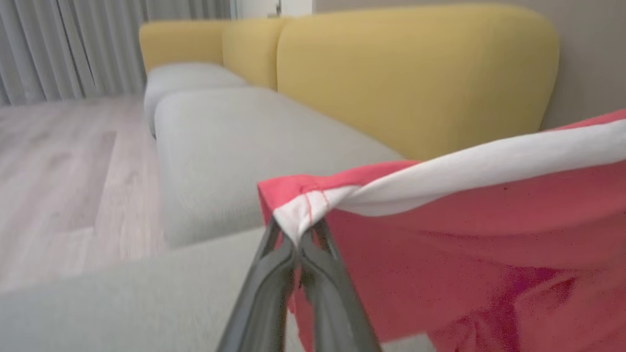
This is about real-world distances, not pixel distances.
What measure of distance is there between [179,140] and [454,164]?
831 mm

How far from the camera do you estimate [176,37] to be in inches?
97.65

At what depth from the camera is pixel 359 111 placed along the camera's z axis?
38.66 inches

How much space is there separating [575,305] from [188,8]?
12.290 ft

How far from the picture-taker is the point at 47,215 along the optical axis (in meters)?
1.071

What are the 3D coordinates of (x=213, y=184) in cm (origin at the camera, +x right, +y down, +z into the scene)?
(-19.9, 1.6, 59.1)

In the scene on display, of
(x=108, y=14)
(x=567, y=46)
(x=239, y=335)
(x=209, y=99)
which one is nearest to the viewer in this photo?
(x=239, y=335)

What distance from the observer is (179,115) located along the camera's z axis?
3.367 feet

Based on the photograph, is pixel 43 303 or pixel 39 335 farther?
pixel 43 303

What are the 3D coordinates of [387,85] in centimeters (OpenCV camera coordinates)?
(20.5, -24.9, 85.2)

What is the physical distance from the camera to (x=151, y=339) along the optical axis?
0.257 m

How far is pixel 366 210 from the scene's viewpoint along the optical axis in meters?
0.112

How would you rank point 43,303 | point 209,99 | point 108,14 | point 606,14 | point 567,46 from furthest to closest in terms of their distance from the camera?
1. point 108,14
2. point 209,99
3. point 567,46
4. point 606,14
5. point 43,303

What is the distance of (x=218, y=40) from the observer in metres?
2.525

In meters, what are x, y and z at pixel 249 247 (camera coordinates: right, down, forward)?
(-0.082, 0.093, 0.386)

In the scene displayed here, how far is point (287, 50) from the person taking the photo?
142.7 centimetres

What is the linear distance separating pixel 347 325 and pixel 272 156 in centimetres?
64.3

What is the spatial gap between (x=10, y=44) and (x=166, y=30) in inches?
60.38

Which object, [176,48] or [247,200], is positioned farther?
[176,48]

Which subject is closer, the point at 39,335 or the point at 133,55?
the point at 39,335

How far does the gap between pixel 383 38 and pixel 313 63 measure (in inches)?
16.20

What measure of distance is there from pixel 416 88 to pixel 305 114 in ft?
1.316

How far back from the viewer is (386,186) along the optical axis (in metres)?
0.106
